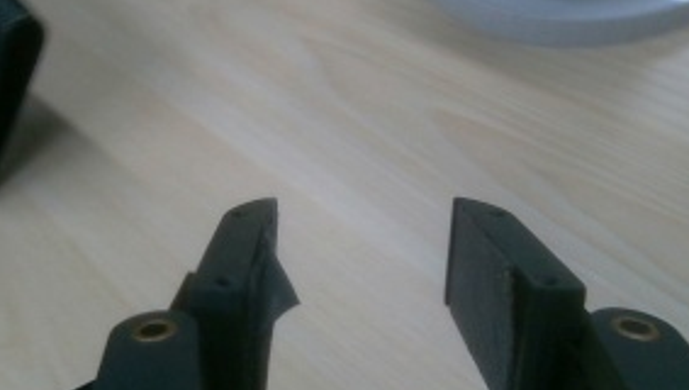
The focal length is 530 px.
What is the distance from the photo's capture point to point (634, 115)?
0.218m

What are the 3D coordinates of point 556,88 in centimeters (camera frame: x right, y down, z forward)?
(9.0, -4.5, 23.1)

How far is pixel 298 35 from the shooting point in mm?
278

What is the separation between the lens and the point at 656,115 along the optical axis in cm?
21.6

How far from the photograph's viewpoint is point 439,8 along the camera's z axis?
10.49 inches

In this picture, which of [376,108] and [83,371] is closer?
[83,371]

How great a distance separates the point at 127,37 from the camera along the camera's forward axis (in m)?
0.305

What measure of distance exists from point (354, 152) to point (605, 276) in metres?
0.109

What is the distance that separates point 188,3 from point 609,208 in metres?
0.248

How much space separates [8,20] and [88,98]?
0.276 ft

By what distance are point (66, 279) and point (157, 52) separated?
0.135 metres

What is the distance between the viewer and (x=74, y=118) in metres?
0.281

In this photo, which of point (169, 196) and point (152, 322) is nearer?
point (152, 322)

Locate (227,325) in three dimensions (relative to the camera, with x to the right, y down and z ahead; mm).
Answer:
(-16, 18, 72)

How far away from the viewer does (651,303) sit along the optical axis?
0.182m

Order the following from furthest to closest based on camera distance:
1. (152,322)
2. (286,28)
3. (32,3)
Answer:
(32,3), (286,28), (152,322)

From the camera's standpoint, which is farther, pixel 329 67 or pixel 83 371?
pixel 329 67

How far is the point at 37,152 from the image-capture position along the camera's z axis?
27.5cm

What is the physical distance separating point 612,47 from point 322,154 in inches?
5.26

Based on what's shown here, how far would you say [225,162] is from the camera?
0.246 metres

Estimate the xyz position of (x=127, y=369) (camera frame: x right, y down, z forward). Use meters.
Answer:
(-0.025, 0.020, 0.060)

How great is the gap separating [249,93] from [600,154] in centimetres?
16.0

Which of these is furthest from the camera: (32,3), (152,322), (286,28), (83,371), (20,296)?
(32,3)
